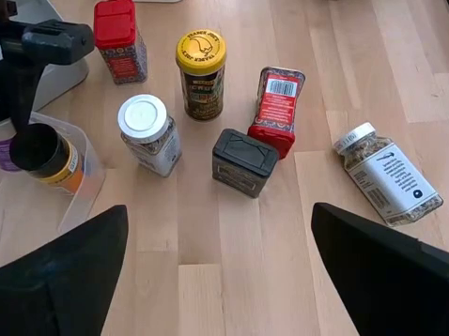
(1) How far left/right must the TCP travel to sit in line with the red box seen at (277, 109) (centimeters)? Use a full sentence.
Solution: Laterally, the red box seen at (277, 109) lies away from the gripper tips by 7.9 cm to the right.
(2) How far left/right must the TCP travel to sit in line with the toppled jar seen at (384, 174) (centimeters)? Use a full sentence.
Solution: Laterally, the toppled jar seen at (384, 174) lies away from the gripper tips by 18.6 cm to the right.
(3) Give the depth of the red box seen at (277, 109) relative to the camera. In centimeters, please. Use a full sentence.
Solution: The z-distance from the camera to the red box seen at (277, 109) is 31.1 cm.
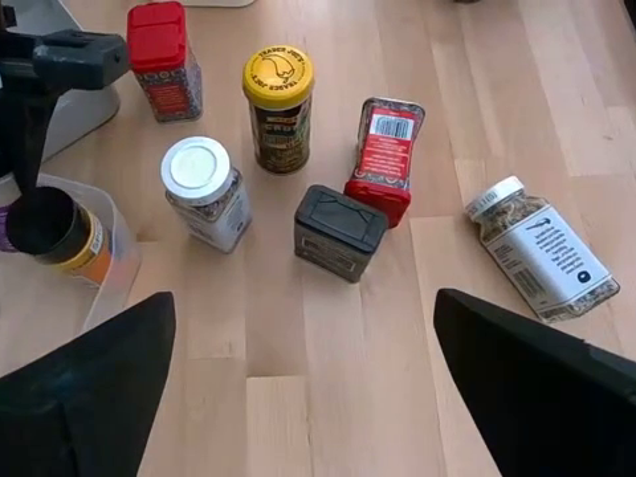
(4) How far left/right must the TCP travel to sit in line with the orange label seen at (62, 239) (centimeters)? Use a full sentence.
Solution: Laterally, the orange label seen at (62, 239) lies away from the gripper tips by 13.2 cm to the left.
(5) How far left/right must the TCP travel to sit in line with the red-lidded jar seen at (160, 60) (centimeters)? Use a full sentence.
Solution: Laterally, the red-lidded jar seen at (160, 60) lies away from the gripper tips by 9.0 cm to the left.
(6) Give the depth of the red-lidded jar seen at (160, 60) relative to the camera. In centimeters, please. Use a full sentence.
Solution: The z-distance from the camera to the red-lidded jar seen at (160, 60) is 33.7 cm.
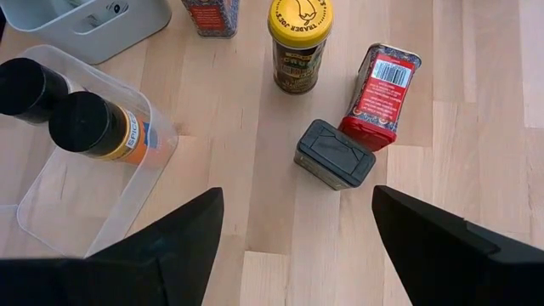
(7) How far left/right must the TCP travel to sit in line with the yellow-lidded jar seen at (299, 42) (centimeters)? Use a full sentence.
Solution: Laterally, the yellow-lidded jar seen at (299, 42) lies away from the gripper tips by 1.1 cm to the right.
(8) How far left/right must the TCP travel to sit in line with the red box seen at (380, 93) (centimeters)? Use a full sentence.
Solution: Laterally, the red box seen at (380, 93) lies away from the gripper tips by 8.3 cm to the right.
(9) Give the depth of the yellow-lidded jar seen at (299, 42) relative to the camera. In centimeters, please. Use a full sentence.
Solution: The z-distance from the camera to the yellow-lidded jar seen at (299, 42) is 20.6 cm.
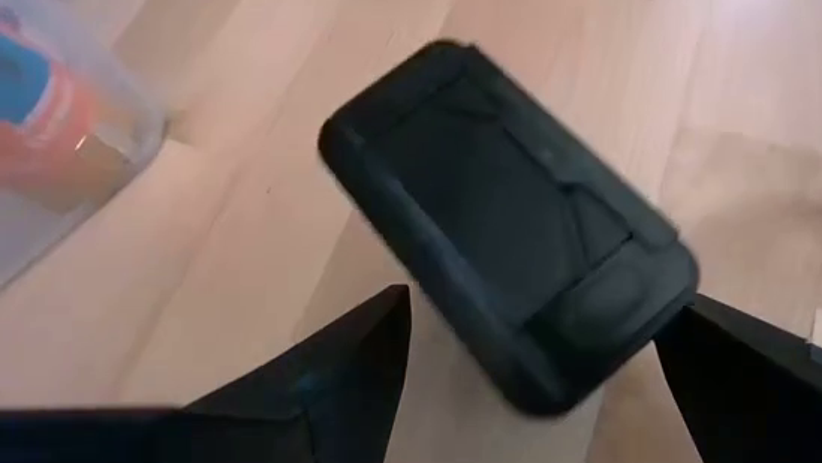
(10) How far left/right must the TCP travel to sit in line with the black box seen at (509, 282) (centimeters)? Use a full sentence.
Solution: Laterally, the black box seen at (509, 282) lies away from the gripper tips by 0.6 cm to the left.
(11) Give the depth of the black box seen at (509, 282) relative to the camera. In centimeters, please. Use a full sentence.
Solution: The z-distance from the camera to the black box seen at (509, 282) is 6.8 cm.
